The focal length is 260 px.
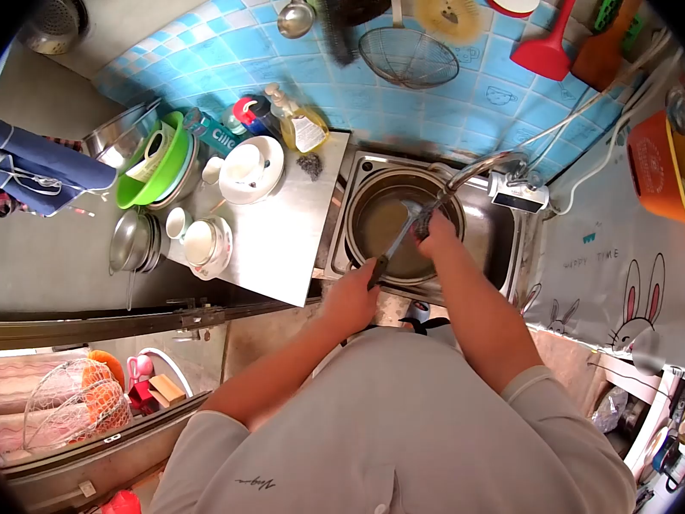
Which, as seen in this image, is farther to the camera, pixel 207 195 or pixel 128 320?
pixel 207 195

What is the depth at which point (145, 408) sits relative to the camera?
1.761m

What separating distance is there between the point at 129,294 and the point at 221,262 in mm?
423

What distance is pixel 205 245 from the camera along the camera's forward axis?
67.2 centimetres

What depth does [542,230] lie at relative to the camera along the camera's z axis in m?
0.573

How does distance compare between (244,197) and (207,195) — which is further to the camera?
(207,195)

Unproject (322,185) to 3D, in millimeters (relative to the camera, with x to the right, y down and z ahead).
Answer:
(-53, -195, 696)

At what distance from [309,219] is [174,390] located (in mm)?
1920

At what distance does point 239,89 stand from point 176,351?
1.872 metres

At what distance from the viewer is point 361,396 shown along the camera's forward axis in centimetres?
25.6

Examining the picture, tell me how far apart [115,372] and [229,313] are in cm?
180.2

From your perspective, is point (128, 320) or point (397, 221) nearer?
point (128, 320)

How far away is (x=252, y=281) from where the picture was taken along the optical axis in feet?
2.359

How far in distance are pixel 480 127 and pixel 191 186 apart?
2.880 feet

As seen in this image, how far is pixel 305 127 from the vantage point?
0.603 metres

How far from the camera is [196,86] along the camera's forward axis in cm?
56.6

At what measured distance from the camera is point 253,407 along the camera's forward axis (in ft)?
0.953

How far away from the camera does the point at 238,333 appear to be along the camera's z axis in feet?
5.177

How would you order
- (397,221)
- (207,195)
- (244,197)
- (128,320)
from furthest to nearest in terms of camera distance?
(207,195) > (397,221) > (244,197) > (128,320)

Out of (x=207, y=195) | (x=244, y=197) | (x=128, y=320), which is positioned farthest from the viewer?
(x=207, y=195)

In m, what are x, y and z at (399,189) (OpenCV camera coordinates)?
(0.168, -0.199, 0.744)

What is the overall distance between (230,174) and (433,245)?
1.738ft

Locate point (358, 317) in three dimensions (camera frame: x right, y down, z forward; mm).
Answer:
(25, 93, 395)
